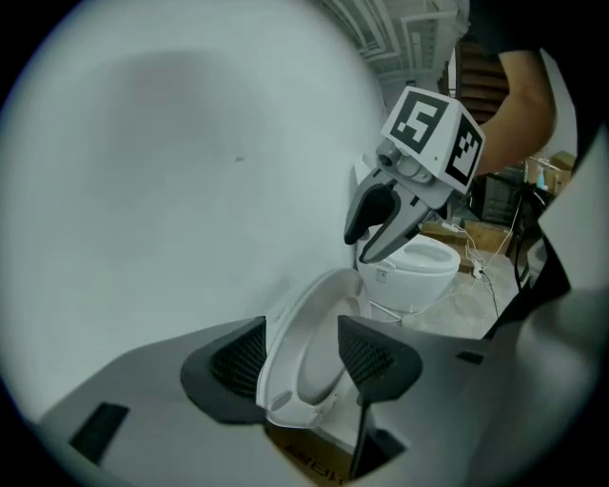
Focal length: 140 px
<question>Depth estimate for the point at <291, 117>, please.</question>
<answer>15.4 inches</answer>
<question>Can you see the toilet seat? Return a boolean.</question>
<answer>true</answer>
